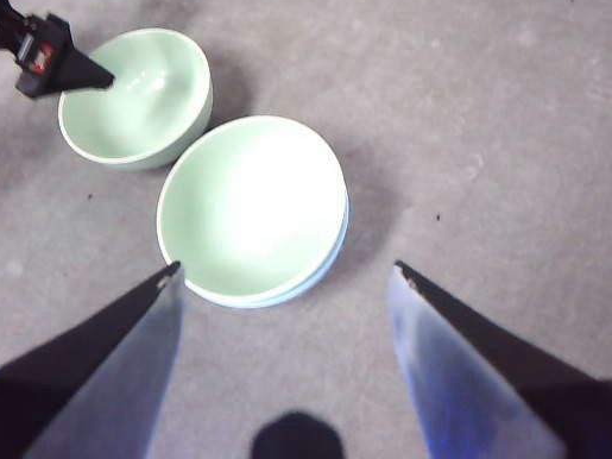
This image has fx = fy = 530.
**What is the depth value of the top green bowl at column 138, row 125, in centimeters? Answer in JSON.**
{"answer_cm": 50.3}

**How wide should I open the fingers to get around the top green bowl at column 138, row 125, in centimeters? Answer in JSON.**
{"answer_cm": 13.1}

